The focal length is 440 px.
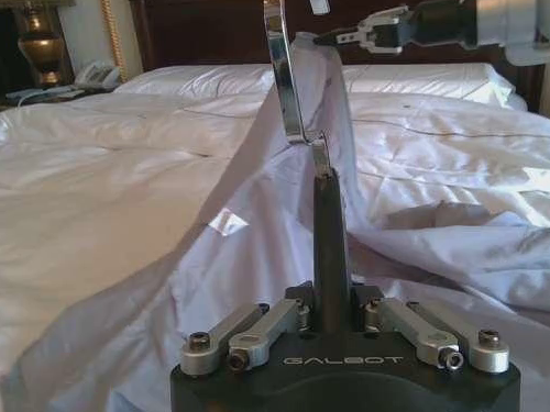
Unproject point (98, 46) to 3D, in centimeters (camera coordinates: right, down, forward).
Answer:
(-100.3, -91.1, 251.5)

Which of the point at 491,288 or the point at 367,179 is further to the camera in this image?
the point at 367,179

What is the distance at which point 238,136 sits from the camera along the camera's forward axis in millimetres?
1080

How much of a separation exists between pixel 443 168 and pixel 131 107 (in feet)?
3.501

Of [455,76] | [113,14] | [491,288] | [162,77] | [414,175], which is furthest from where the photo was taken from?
[113,14]

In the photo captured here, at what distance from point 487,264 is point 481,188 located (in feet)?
1.062

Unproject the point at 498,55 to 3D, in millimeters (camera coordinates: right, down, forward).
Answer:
(875, -590, 1615)

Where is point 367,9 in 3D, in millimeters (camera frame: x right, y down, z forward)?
(388, -822, 1760)

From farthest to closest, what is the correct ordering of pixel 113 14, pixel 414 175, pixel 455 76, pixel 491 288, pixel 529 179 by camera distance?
1. pixel 113 14
2. pixel 455 76
3. pixel 414 175
4. pixel 529 179
5. pixel 491 288

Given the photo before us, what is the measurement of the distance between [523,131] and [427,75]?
25.52 inches

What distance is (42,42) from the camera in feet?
7.619

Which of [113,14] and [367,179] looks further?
[113,14]

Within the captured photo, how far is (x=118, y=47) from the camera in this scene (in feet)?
8.050

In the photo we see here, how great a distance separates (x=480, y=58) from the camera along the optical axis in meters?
1.651

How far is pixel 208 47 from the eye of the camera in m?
2.160

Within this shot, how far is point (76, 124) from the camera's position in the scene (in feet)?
4.428

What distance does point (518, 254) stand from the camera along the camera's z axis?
47.3 centimetres

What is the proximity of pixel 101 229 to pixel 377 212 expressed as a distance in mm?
474

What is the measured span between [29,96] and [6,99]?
136mm

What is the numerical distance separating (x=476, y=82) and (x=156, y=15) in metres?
1.618

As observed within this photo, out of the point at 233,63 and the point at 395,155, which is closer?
the point at 395,155

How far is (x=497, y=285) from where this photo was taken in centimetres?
47.4

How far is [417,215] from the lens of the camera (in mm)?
667
